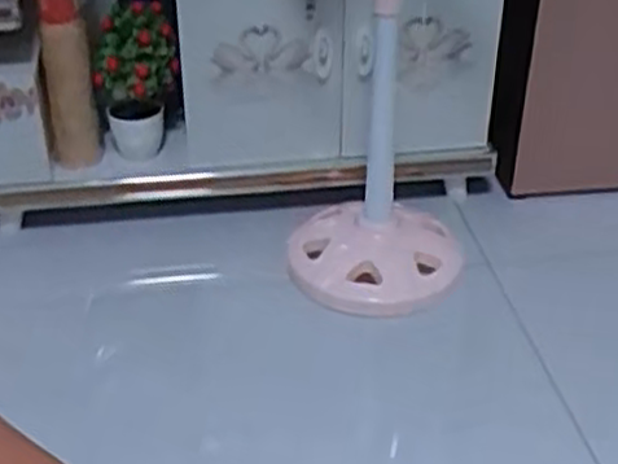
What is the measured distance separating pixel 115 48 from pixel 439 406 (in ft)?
2.386

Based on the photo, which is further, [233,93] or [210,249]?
[210,249]

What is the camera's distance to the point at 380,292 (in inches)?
54.47

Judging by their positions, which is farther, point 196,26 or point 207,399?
point 207,399

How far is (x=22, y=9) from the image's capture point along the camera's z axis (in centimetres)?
137.4

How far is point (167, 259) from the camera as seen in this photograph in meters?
1.562

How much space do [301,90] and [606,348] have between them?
678mm

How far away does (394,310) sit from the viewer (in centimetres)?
138.6

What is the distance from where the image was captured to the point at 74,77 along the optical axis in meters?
1.422

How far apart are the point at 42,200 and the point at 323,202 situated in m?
0.450

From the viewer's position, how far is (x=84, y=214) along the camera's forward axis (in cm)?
153.2

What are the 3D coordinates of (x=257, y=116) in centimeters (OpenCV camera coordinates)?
(-8.1, -18.2, 147.5)

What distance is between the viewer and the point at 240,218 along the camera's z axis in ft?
5.076

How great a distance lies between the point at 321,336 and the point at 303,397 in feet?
0.411

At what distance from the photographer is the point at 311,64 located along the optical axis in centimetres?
139.2

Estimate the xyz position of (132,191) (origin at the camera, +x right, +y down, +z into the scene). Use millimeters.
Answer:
(-282, -65, 1507)

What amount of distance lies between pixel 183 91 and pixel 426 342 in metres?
0.533

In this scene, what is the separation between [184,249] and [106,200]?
0.152 meters

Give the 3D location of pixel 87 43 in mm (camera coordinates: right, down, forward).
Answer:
(-328, -279, 1395)

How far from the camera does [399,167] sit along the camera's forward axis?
151.1cm
